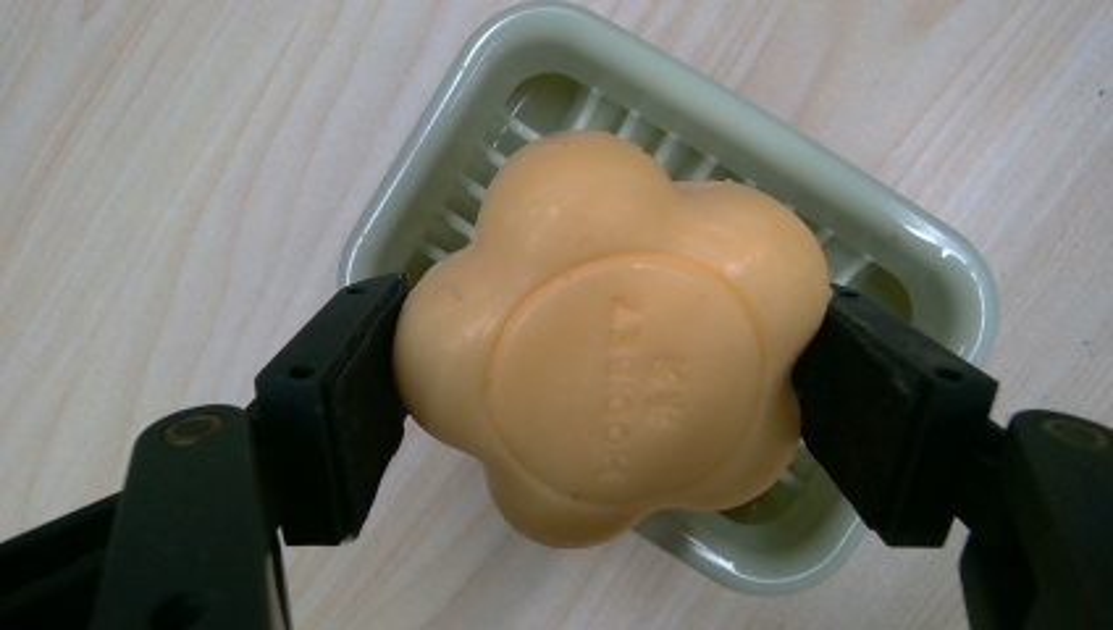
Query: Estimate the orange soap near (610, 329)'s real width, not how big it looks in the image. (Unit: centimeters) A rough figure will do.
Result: 6cm
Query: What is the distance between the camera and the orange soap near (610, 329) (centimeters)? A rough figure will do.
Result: 8cm
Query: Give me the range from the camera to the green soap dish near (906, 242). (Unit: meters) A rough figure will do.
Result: 0.11m
